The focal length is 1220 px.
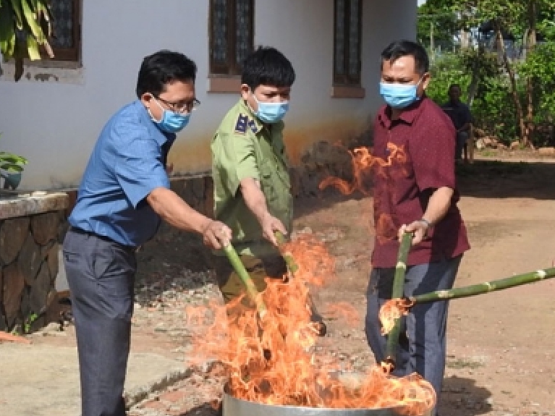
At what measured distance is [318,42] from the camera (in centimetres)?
1489

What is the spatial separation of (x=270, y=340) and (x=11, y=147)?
5.03 m

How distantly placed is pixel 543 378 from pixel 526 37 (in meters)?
20.2

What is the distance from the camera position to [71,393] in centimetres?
624

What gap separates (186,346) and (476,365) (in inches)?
71.9

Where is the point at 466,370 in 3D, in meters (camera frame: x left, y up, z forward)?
(-1.16, -1.00, 7.48)

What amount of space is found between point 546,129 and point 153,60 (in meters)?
21.0

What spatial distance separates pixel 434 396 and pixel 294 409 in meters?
0.59

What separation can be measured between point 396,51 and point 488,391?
2429 millimetres

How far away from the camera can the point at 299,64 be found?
14288 millimetres

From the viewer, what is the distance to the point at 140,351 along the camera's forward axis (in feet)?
24.4

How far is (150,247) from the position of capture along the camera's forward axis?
400 inches

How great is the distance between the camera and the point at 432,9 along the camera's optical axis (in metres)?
28.1

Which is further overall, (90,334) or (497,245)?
(497,245)

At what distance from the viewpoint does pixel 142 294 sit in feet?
30.1

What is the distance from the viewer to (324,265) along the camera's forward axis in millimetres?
4868

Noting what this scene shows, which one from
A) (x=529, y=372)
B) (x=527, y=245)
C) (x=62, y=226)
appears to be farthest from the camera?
(x=527, y=245)

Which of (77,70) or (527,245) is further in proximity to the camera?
(527,245)

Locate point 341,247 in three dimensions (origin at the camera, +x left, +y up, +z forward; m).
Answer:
(-0.62, -0.39, 11.98)

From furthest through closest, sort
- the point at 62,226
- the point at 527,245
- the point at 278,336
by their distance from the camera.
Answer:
the point at 527,245 > the point at 62,226 > the point at 278,336

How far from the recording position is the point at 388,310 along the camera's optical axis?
13.8ft

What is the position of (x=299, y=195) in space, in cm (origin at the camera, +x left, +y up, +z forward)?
(-26, 14, 1432)

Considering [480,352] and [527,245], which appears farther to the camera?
[527,245]
